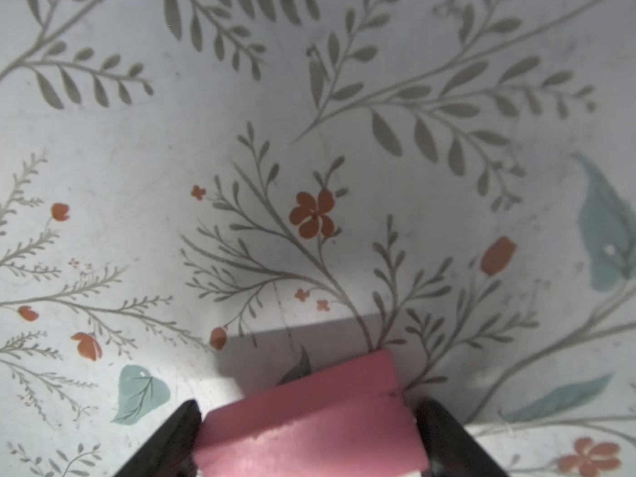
Prompt: Looking at this photo, what's the depth of the pink block located at [310, 442]? (in cm)
Response: 8.2 centimeters

Prompt: How much more distant from the viewpoint is the spot at [91, 408] than the spot at [349, 379]? (in cm)
Response: 3.3 centimeters

Prompt: As seen in the photo, which lies farther from the camera: the spot at [144, 392] or the spot at [110, 115]?
Response: the spot at [144, 392]

Prompt: Is the spot at [179, 57] more than 20 centimeters from where the picture was taken? (yes/no)
Response: no

Prompt: Estimate depth: the spot at [577, 195]. (in cm)
Response: 7.1 centimeters

Prompt: I need to know if the spot at [628, 464] is closer than 6.6 centimeters to the camera. (yes/no)
Response: no

